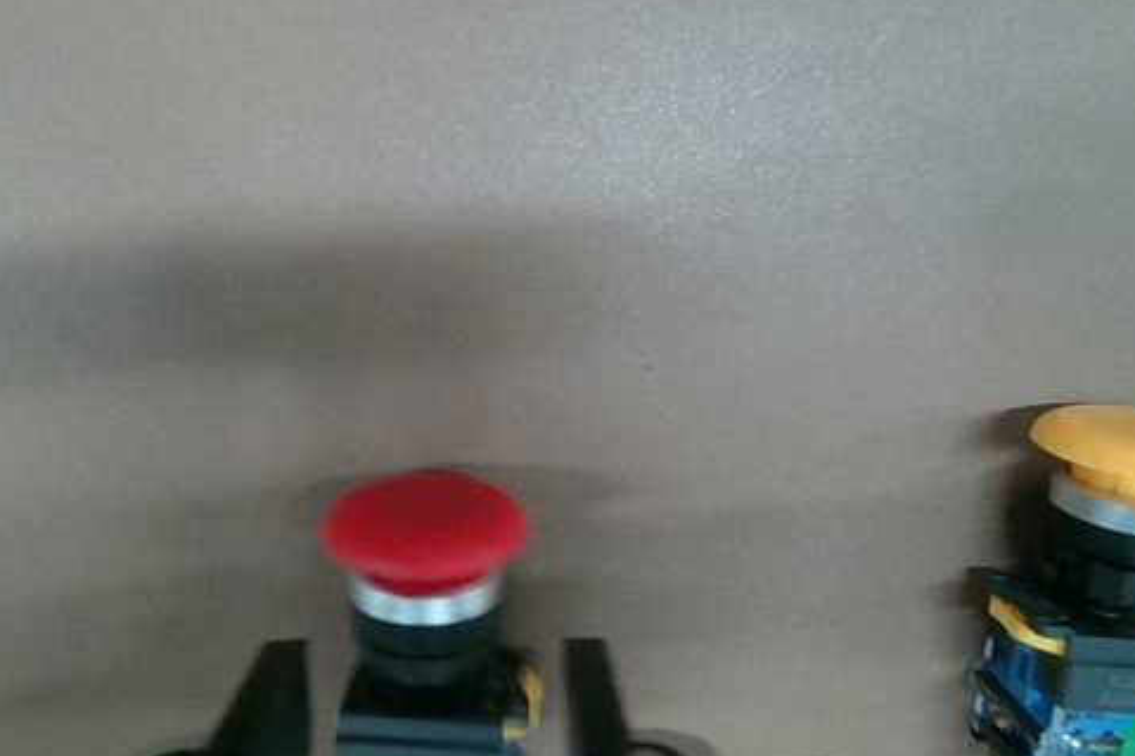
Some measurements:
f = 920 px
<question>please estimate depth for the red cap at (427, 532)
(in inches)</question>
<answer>6.4 in</answer>
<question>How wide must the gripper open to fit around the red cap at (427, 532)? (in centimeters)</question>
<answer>3.7 cm</answer>
